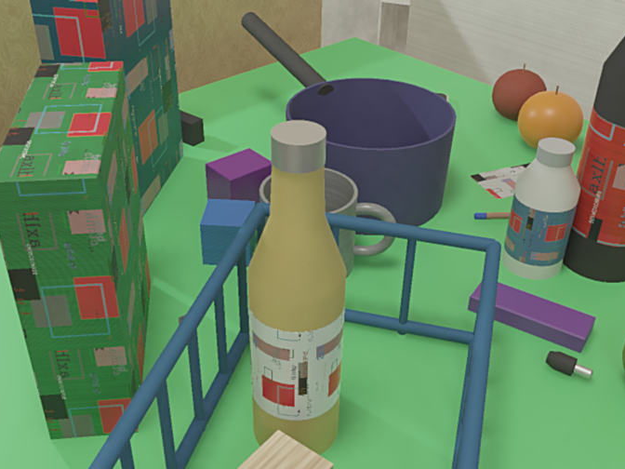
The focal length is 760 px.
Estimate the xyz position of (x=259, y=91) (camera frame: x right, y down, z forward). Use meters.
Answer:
(-0.071, -0.194, 1.024)

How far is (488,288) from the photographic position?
1.656 feet

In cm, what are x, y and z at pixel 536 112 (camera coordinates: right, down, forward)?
(25.4, -13.9, 85.8)

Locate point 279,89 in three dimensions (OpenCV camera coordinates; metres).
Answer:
(-0.045, -0.197, 1.030)

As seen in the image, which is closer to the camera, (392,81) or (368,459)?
(368,459)

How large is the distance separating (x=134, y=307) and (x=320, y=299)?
172mm

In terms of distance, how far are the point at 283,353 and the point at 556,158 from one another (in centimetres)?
31.1

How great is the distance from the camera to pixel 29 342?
1.548ft

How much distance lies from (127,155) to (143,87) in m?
0.19

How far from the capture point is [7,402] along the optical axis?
1.804ft

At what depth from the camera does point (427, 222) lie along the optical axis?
29.94 inches

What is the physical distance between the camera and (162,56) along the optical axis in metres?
0.76

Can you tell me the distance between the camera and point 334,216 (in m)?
0.57

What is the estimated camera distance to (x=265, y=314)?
17.60 inches

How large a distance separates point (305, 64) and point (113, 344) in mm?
454

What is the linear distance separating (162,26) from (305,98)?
0.534ft

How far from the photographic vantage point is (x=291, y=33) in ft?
4.04

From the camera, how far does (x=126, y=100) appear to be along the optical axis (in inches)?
22.06

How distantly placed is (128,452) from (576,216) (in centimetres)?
44.9
